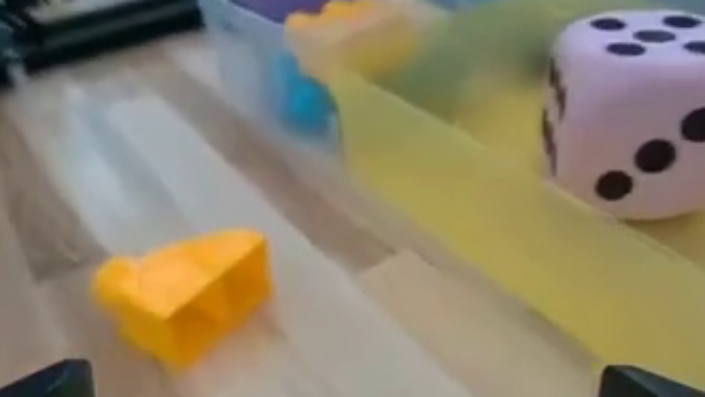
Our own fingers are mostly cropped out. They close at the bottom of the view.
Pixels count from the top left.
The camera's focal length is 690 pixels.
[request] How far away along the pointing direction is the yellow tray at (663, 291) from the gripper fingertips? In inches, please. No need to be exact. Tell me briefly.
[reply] 5 inches.
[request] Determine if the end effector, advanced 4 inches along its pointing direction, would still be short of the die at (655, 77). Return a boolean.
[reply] true
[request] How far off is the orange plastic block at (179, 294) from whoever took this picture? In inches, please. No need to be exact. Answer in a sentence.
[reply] Its depth is about 11 inches.
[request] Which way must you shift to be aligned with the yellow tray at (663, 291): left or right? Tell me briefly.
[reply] right
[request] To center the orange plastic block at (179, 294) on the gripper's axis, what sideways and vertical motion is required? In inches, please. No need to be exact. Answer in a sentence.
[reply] Move 2 inches left and 2 inches down.
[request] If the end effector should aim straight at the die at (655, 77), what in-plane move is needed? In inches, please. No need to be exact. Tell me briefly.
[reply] About 6 inches right and 1 inch up.
